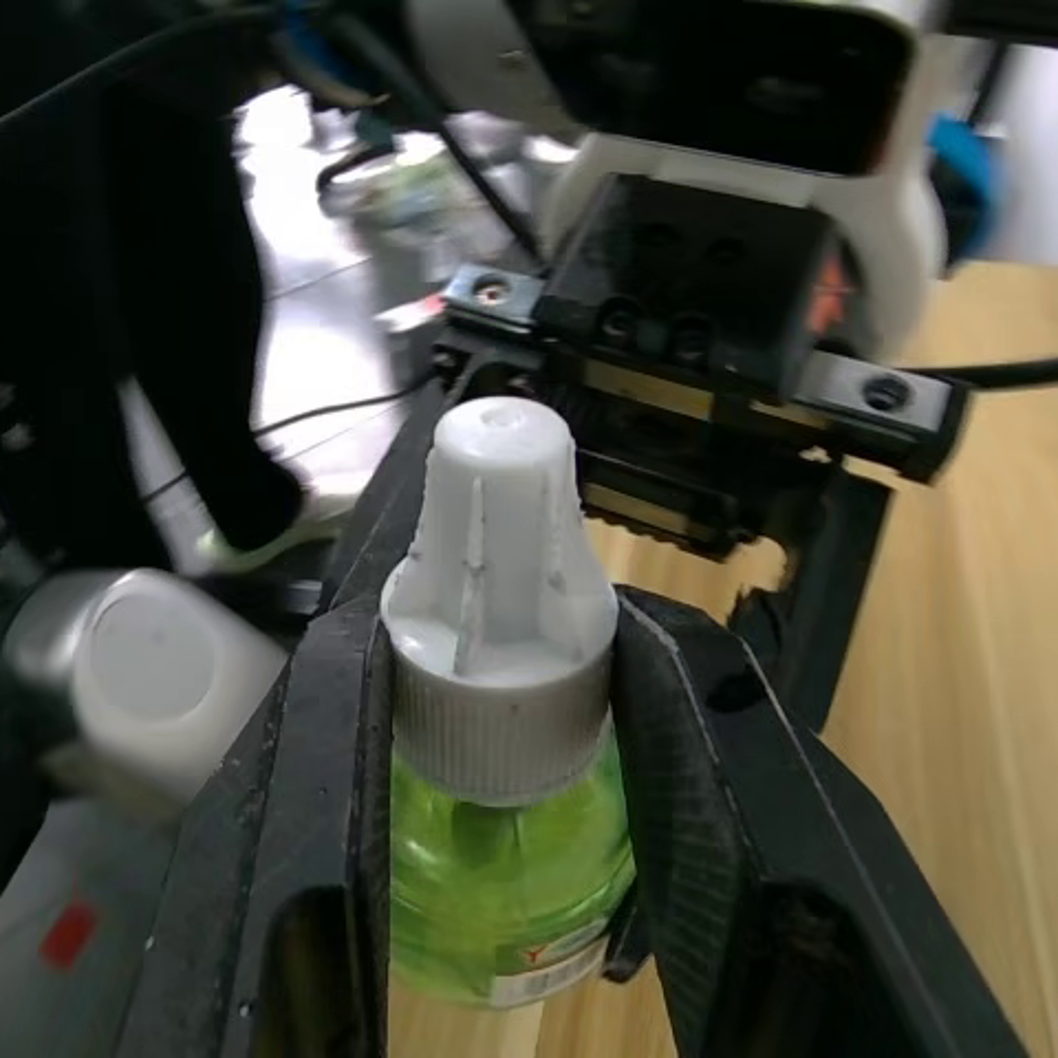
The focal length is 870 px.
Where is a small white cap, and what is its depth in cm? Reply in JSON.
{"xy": [501, 600], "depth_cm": 8.4}
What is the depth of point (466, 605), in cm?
8.3
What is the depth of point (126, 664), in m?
0.337
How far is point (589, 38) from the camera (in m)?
0.116
